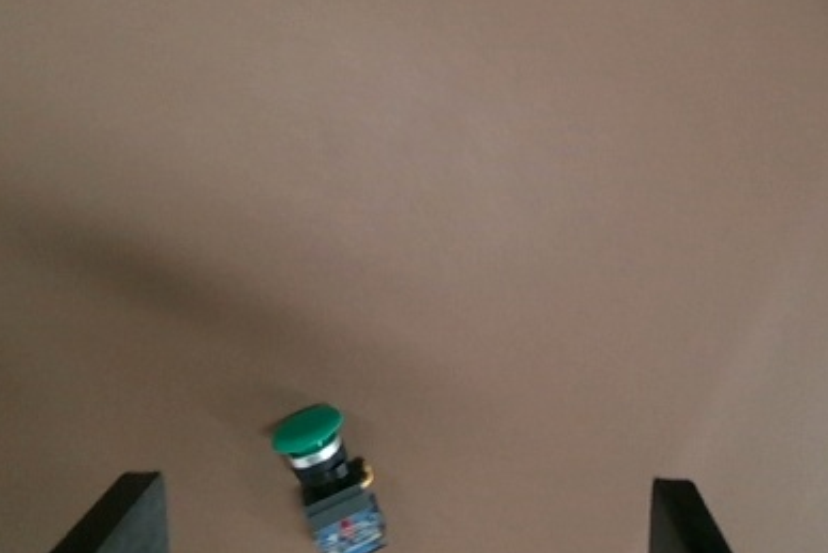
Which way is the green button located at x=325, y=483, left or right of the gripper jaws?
Left
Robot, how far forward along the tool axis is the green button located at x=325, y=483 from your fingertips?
257 mm
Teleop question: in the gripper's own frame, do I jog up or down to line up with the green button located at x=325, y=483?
Down
